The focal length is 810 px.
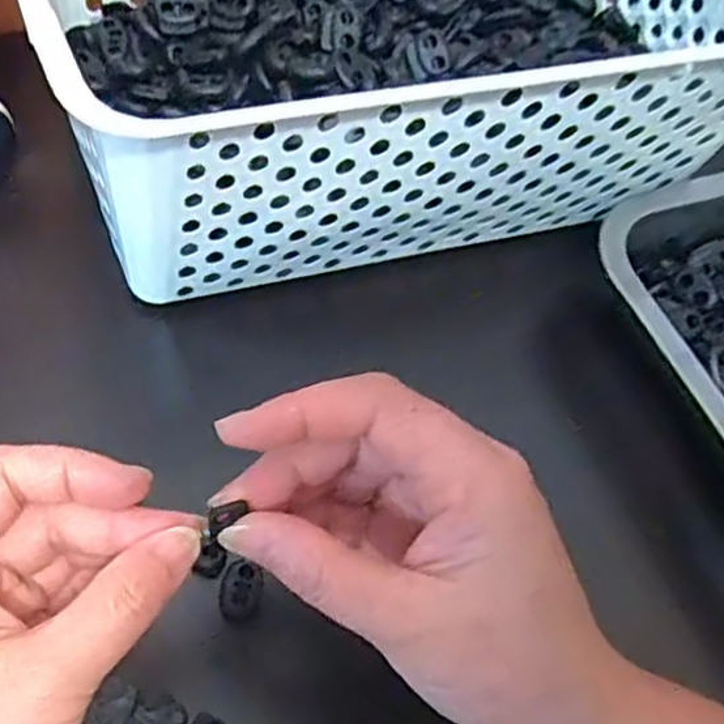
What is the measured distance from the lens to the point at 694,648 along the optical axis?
0.372 m

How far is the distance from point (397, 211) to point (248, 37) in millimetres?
124

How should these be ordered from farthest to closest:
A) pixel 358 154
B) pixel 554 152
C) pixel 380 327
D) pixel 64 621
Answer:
pixel 380 327 > pixel 554 152 > pixel 358 154 > pixel 64 621

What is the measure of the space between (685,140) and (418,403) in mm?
238

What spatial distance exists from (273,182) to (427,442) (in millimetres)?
138

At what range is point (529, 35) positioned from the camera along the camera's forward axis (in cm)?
43.2

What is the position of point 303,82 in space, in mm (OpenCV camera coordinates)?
(-29, -122, 375)

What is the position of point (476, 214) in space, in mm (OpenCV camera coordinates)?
(47, -63, 381)

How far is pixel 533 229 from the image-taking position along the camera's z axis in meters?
0.415

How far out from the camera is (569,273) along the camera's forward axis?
0.414 m

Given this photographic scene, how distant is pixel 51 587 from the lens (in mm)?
226

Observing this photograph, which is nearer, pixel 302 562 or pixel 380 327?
pixel 302 562

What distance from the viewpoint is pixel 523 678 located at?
0.697ft

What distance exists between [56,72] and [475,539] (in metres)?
0.201

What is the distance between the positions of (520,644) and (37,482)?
5.25 inches

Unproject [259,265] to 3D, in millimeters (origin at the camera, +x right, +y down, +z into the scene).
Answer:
(-46, -40, 353)

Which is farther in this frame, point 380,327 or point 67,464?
point 380,327

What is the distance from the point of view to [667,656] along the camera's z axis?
38.0 cm

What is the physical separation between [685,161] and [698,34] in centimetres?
7.6

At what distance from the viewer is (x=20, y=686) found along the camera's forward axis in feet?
0.570

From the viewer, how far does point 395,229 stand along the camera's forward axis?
365mm

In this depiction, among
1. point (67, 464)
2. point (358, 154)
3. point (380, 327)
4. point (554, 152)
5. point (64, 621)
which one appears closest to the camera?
point (64, 621)

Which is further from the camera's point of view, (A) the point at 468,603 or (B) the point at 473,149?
(B) the point at 473,149
